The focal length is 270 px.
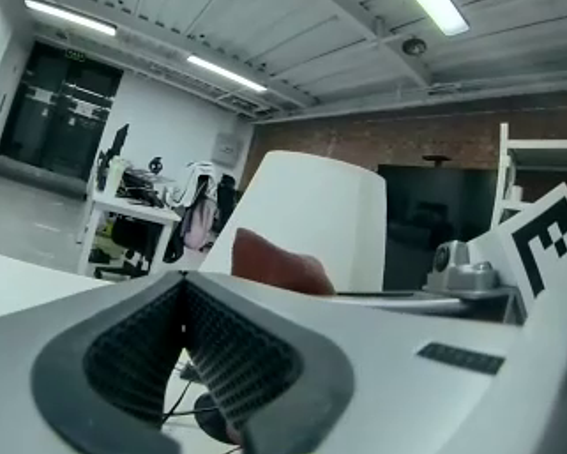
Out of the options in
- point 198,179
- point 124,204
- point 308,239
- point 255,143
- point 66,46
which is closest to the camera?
point 308,239

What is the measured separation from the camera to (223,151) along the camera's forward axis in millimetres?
4221

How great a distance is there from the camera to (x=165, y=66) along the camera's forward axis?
3180 mm

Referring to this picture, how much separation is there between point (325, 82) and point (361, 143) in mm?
977

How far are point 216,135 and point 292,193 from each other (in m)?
4.300

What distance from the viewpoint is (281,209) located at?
0.874ft

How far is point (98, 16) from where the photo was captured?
6.203ft

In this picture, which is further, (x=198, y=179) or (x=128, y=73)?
(x=128, y=73)

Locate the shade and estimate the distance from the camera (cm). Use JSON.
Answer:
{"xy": [318, 211], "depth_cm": 25.7}

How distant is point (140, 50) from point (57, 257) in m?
3.084

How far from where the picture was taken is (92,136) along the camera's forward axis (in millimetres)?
3208

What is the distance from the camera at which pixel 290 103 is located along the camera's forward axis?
4142 mm

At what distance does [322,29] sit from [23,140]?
4.453 meters

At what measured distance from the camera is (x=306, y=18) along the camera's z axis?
86.13 inches

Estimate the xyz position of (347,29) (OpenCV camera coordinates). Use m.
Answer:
(0.774, -1.843, 2.282)

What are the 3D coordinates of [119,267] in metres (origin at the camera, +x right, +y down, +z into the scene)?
(-1.347, 0.423, 2.042)

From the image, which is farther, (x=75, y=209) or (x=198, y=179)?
(x=75, y=209)

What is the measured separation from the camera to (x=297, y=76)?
3.425m
